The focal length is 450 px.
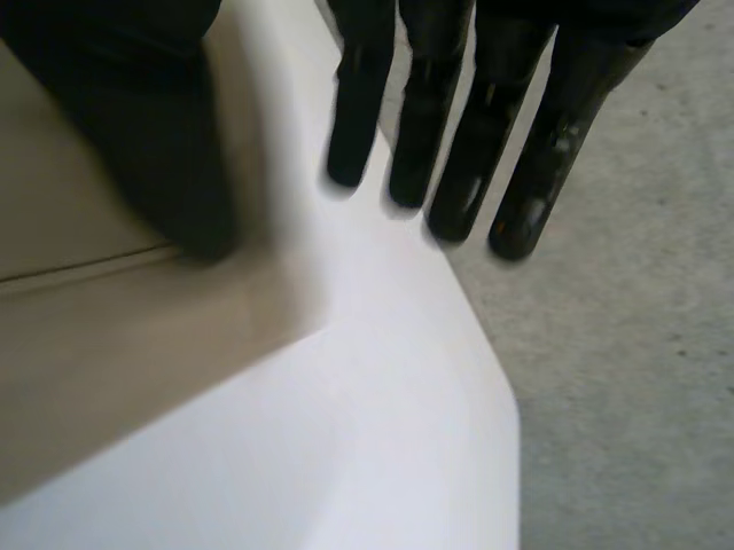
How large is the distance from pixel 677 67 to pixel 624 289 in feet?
0.804

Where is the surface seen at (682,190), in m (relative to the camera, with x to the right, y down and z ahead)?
(0.348, -0.088, 0.487)

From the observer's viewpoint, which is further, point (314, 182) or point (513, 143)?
point (513, 143)

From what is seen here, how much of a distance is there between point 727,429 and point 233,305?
64.9 centimetres

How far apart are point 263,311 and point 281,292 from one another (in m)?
0.022

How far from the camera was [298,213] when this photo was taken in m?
0.306

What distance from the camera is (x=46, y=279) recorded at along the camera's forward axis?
5.79 inches

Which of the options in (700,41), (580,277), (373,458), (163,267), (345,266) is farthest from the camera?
(580,277)

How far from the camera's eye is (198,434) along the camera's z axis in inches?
6.80

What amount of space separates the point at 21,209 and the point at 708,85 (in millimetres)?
574

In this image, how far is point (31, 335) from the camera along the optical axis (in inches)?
5.39

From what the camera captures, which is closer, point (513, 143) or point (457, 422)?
point (457, 422)

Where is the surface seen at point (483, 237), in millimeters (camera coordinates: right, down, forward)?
(153, -43, 574)

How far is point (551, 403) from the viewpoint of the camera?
622 mm

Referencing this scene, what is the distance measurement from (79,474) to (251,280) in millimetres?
119

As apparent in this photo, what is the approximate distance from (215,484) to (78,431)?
0.056 meters

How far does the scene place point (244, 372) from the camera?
205 mm

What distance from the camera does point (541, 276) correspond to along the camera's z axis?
1.857 feet

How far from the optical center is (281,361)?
23.0cm

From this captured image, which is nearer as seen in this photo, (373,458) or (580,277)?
(373,458)

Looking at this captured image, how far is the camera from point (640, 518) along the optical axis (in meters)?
0.643

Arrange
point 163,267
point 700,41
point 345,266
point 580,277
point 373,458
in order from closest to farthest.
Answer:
point 163,267 < point 373,458 < point 345,266 < point 700,41 < point 580,277

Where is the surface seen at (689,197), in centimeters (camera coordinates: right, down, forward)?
(35.6, -8.0, 48.7)
